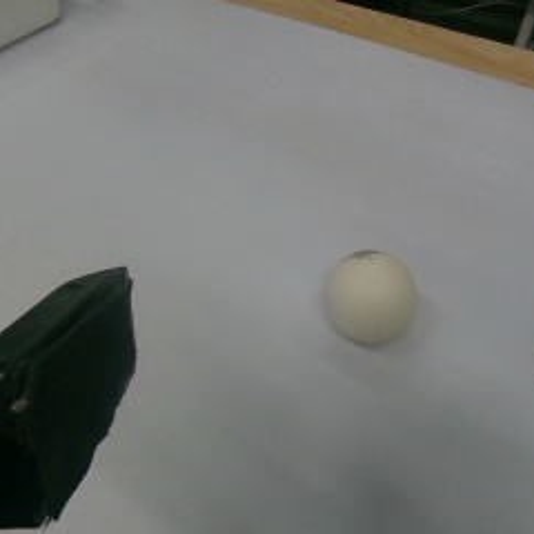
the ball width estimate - 0.040 m
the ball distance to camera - 0.198 m
